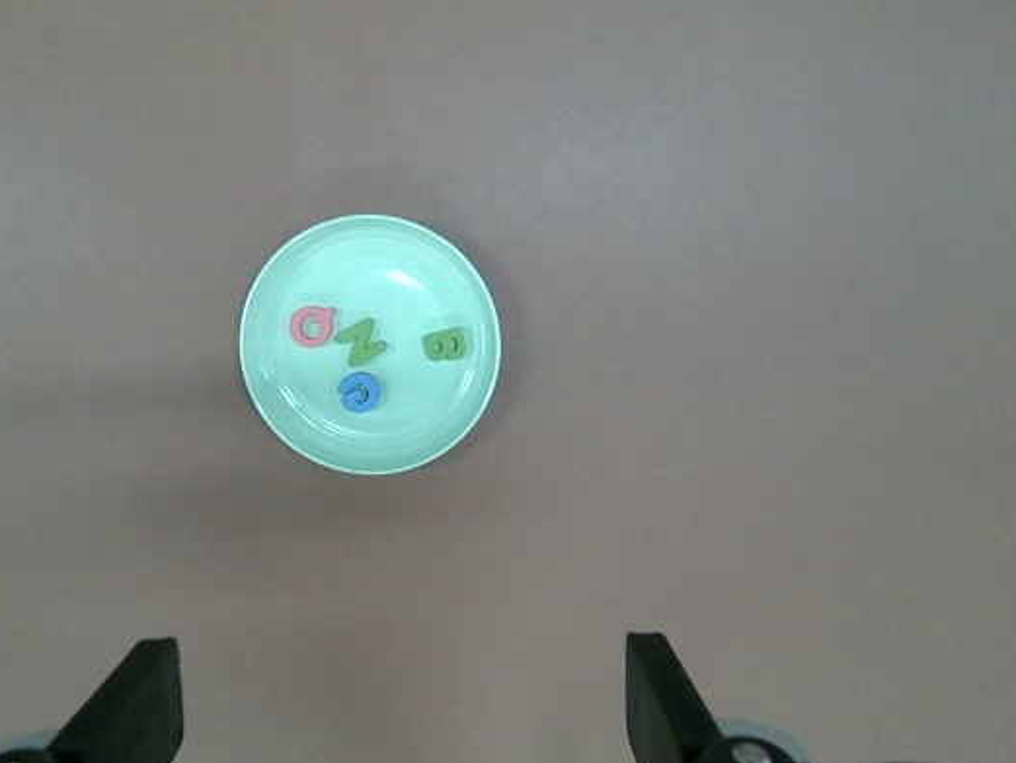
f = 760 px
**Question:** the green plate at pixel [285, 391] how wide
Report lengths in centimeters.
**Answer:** 19.9 cm.

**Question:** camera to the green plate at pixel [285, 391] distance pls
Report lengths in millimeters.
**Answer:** 591 mm.

